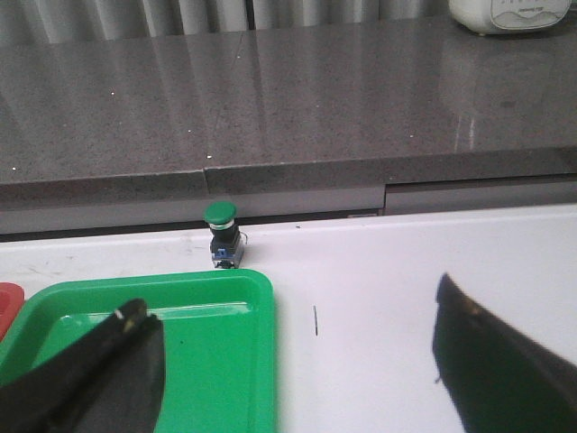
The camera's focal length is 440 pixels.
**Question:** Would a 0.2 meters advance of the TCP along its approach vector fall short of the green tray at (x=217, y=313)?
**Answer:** Yep

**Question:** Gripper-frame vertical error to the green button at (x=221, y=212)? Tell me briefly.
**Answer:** Shift 0.110 meters down.

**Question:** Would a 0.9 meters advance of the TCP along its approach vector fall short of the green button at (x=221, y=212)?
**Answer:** Nope

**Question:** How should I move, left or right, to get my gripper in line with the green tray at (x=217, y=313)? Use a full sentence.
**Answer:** The lateral correction needed for the green tray at (x=217, y=313) is to the left.

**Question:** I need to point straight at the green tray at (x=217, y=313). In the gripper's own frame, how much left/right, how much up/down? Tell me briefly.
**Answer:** Move 0.077 meters left and 0.199 meters down.

